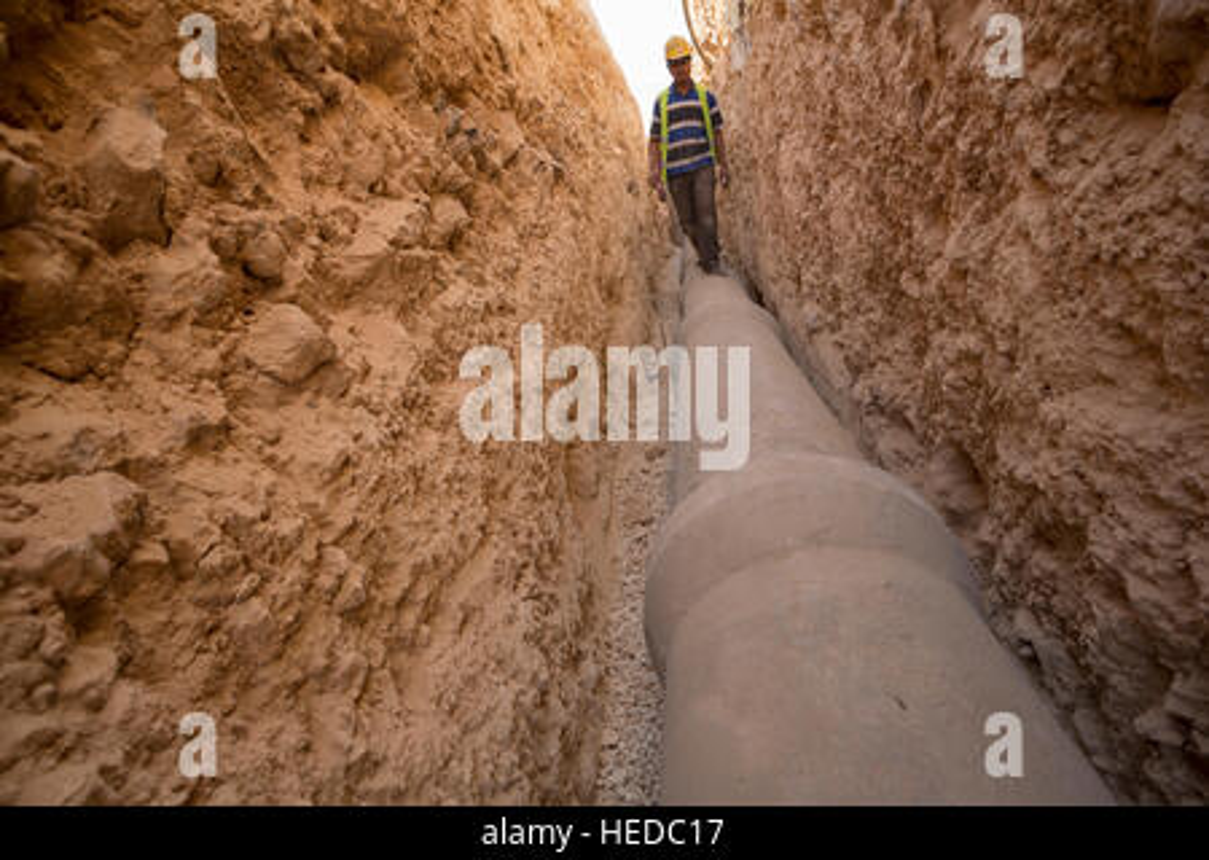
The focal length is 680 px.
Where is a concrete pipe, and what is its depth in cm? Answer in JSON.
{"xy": [828, 624], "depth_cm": 192.1}
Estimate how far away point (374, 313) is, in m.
2.399
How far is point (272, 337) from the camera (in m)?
2.086
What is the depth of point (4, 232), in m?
1.740
